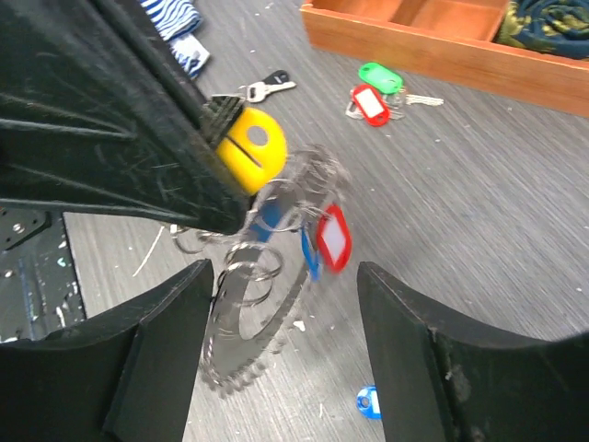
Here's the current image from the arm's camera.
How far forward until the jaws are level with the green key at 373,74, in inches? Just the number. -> 10.1
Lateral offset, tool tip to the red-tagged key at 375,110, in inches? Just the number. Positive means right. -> 3.2
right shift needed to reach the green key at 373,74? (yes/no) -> yes
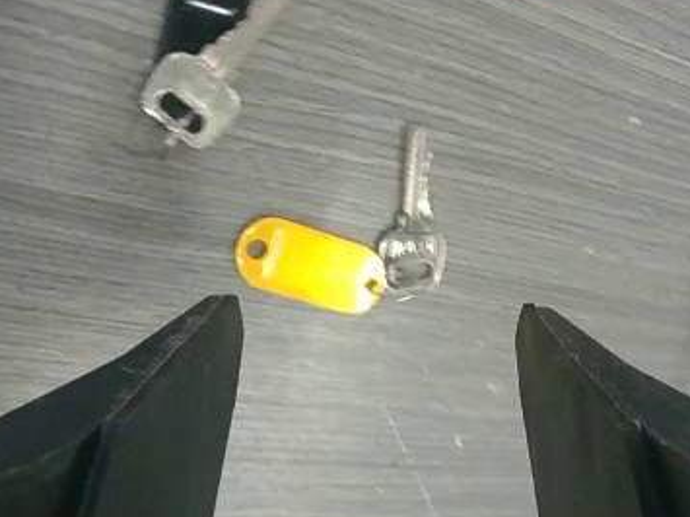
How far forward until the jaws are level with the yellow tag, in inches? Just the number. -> 2.2
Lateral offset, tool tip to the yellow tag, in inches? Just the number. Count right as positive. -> -1.1
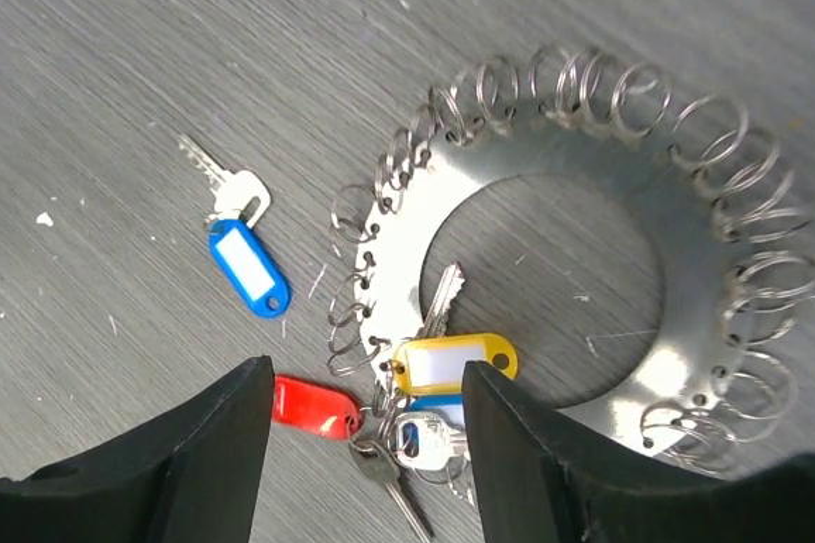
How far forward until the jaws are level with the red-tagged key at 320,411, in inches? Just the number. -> 1.4
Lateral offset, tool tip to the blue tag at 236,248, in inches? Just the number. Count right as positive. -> -2.3
